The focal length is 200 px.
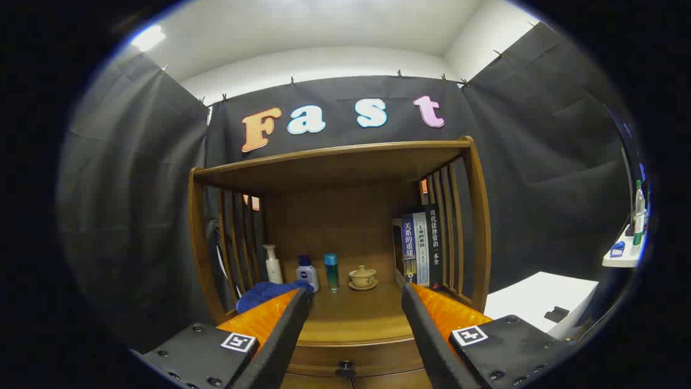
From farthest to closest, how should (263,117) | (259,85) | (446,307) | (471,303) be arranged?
(259,85)
(263,117)
(471,303)
(446,307)

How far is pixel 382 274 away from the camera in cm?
57.8

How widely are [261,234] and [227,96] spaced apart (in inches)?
51.98

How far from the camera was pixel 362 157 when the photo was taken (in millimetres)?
341

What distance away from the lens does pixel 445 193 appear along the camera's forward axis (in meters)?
0.427

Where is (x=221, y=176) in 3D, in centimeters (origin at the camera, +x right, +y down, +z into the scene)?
(-23.8, -4.4, 34.1)

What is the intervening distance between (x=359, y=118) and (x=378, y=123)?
0.108 m

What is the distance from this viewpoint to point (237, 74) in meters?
1.240

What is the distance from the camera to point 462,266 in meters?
0.351

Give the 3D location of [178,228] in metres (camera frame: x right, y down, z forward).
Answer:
(-0.865, 0.181, 0.778)

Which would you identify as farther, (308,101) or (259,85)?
(259,85)

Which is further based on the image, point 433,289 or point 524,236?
point 524,236

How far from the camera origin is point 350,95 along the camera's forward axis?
110.4 centimetres

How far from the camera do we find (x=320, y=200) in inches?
24.49

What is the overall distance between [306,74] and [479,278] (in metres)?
1.582

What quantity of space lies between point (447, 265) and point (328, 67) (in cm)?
154.8

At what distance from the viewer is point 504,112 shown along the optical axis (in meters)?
0.899
